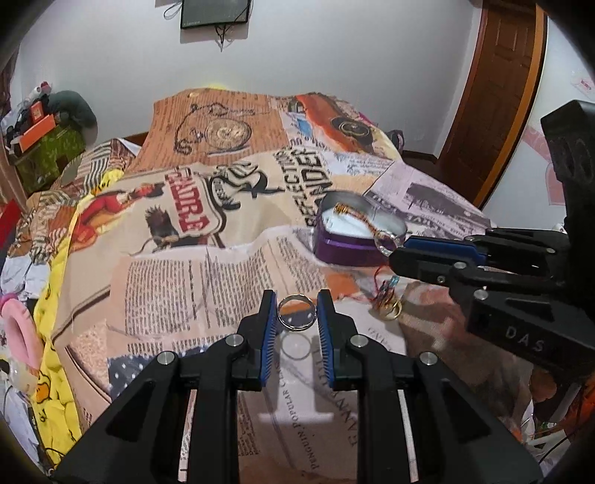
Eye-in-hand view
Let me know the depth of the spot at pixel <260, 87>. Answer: 1226mm
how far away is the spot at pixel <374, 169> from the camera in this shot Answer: 385mm
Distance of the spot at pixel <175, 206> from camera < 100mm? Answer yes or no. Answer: no
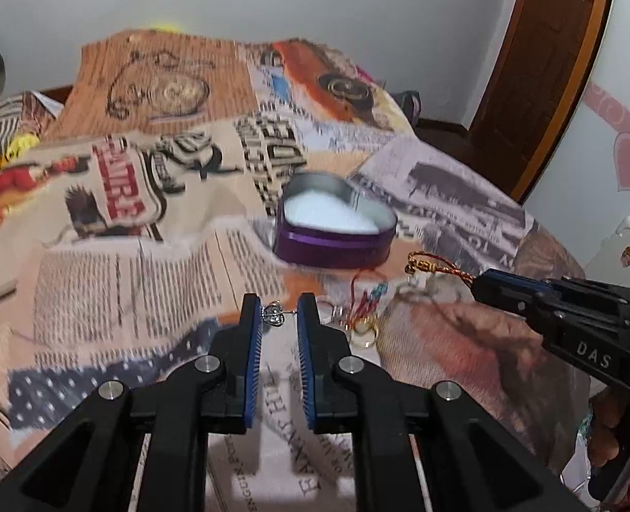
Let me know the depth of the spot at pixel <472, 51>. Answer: 1610mm
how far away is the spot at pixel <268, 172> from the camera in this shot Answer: 328mm
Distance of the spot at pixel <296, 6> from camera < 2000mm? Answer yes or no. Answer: yes
